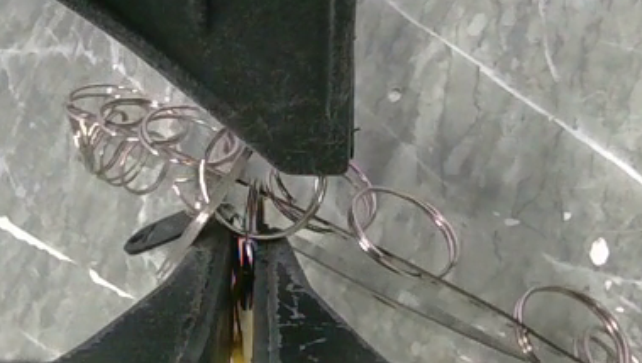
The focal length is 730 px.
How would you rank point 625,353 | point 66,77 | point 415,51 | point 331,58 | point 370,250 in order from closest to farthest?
point 331,58 < point 625,353 < point 370,250 < point 415,51 < point 66,77

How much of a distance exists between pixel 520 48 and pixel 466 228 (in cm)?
7.1

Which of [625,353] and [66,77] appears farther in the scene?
[66,77]

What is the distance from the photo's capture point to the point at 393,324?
249 mm

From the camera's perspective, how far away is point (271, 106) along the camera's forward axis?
0.12 meters

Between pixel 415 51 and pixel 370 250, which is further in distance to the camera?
pixel 415 51

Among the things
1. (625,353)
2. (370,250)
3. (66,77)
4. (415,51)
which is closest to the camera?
(625,353)

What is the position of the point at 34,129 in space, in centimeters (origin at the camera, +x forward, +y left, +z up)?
(35.9, 14.4, 2.6)

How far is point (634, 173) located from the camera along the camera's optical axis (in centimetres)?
23.7

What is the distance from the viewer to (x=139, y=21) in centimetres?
11.1

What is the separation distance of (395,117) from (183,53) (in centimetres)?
17.1

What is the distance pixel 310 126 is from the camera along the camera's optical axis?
4.86 inches

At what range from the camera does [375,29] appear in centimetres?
29.9

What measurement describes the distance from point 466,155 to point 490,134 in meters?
0.01

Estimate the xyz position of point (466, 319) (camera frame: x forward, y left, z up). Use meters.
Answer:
(0.240, -0.047, -0.044)

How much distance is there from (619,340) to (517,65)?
0.334 ft

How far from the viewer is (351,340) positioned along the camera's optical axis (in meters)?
0.09

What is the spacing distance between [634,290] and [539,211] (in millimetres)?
38

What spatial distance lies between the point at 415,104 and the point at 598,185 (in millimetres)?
73

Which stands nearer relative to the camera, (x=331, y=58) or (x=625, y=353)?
(x=331, y=58)

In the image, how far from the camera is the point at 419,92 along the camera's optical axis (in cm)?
28.0

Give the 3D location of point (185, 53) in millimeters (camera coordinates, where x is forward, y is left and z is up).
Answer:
(115, 22, 20)

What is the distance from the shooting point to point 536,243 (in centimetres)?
24.1
